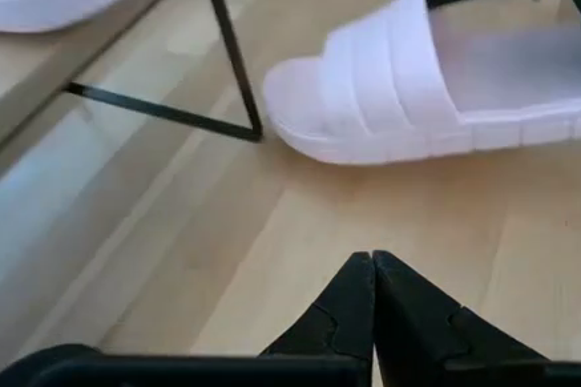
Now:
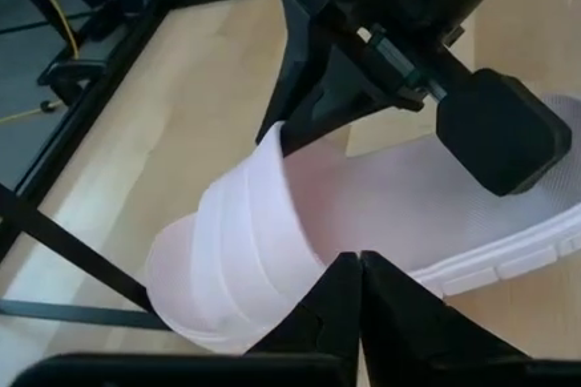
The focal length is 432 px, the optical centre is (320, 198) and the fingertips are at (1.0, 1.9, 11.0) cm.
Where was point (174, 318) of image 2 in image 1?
[283, 116]
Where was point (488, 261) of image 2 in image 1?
[571, 113]
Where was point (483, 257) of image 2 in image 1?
[567, 109]
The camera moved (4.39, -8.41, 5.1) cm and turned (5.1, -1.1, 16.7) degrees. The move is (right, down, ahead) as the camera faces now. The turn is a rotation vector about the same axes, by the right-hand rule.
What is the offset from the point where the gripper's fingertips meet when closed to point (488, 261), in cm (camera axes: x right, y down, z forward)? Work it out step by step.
In image 1: (571, 113)
Lens distortion: small
Without the rotation = (571, 113) rotated by (-5.1, 1.1, -16.7) degrees = (547, 83)
Parallax in y = 83 - 261 = -178 px
Pixels from centre = 83 - 198 = -115 px
Depth = (focal length * move down - pixels from centre * move ahead) / parallax = (432 * (-8.41) - (-115) * 5.1) / (-178) = (-3633.12 - (-586.5)) / (-178) = -3046.62 / (-178) = 17.1 cm
Right of the camera = (x - centre x) * depth / focal length = (488 - 320) * 17.1 / 432 = 6.7 cm
Down from the camera = (y - centre y) * depth / focal length = (261 - 198) * 17.1 / 432 = 2.5 cm
From the fingertips = (right, down, depth) - fingertips = (6.7, 2.5, 17.1) - (1.0, 1.9, 11.0) = (5.7, 0.6, 6.1) cm
Would the fingertips close on that exact spot? no
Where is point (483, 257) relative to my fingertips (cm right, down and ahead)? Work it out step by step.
In image 1: (567, 109)
Lens distortion: small
Without the rotation = (567, 109) rotated by (-5.1, 1.1, -16.7) degrees = (542, 80)
Parallax in y = 80 - 257 = -177 px
Pixels from centre = 80 - 198 = -118 px
Depth = (focal length * move down - pixels from centre * move ahead) / parallax = (432 * (-8.41) - (-118) * 5.1) / (-177) = (-3633.12 - (-601.8)) / (-177) = -3031.32 / (-177) = 17.1 cm
Right of the camera = (x - centre x) * depth / focal length = (483 - 320) * 17.1 / 432 = 6.5 cm
Down from the camera = (y - centre y) * depth / focal length = (257 - 198) * 17.1 / 432 = 2.3 cm
From the fingertips = (right, down, depth) - fingertips = (6.5, 2.3, 17.1) - (1.0, 1.9, 11.0) = (5.5, 0.4, 6.1) cm
Would the fingertips close on that exact spot? no
